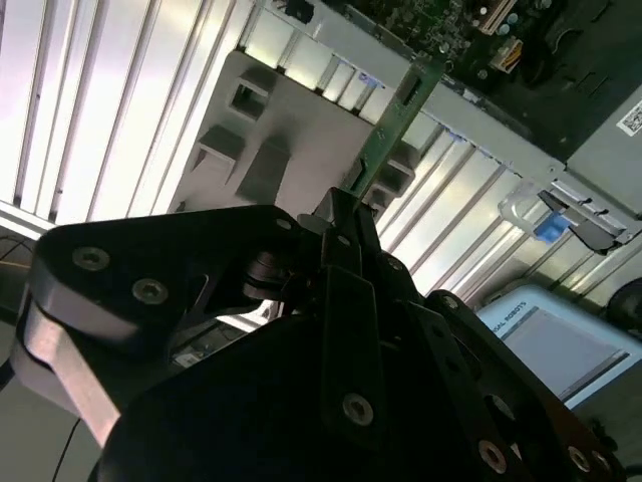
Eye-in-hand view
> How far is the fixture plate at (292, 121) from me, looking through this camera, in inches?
15.0 inches from the camera.
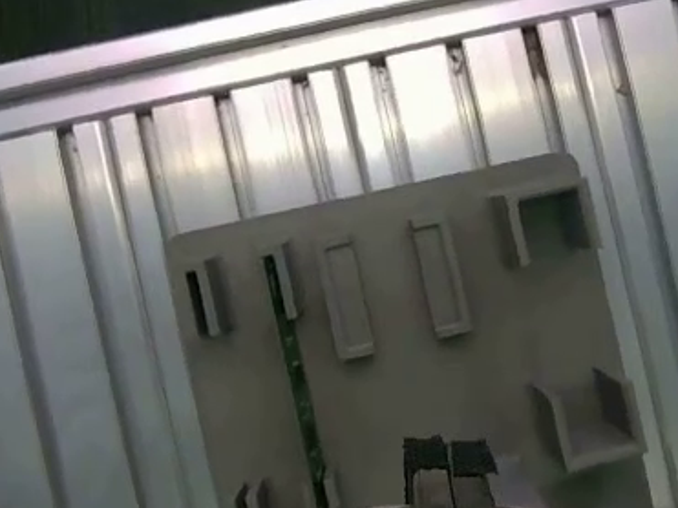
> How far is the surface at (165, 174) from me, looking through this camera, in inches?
14.4 inches from the camera.
